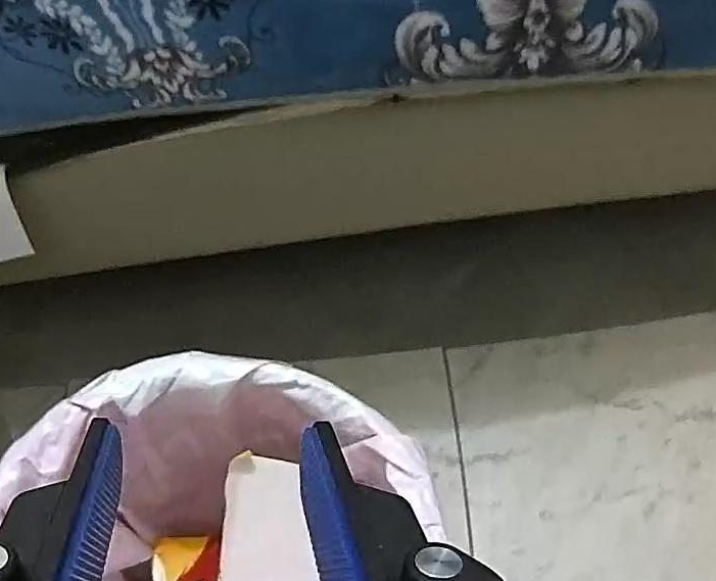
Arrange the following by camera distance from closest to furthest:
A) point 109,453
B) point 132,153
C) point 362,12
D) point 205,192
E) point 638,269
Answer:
point 109,453
point 362,12
point 132,153
point 205,192
point 638,269

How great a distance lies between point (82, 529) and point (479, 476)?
1.860 ft

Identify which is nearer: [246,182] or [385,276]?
[246,182]

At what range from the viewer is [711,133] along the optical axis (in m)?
0.59

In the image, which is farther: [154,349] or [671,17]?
[154,349]

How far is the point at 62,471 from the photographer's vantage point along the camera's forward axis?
1.125 ft

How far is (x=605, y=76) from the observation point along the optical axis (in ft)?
1.65

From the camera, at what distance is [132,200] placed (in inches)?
22.71

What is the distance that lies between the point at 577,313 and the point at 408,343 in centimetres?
21.1

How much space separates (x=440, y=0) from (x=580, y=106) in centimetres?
19.2

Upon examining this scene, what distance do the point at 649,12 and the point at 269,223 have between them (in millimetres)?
416

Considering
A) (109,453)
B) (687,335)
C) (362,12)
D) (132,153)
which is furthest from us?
(687,335)

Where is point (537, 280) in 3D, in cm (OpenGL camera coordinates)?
(22.6, 1.2, -76.6)

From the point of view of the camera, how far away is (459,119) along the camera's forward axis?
1.820 ft

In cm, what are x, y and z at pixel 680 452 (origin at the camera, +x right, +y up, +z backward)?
(35.3, -16.7, -59.6)

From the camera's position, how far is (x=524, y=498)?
1.916 feet

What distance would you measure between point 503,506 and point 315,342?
289mm

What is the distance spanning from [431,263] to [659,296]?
0.30m

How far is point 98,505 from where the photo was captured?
9.3 cm

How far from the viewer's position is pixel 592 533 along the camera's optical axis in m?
0.55

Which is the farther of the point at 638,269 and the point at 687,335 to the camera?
the point at 638,269

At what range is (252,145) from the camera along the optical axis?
553 millimetres

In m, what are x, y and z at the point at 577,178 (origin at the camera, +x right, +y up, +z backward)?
(0.232, 0.113, -0.622)
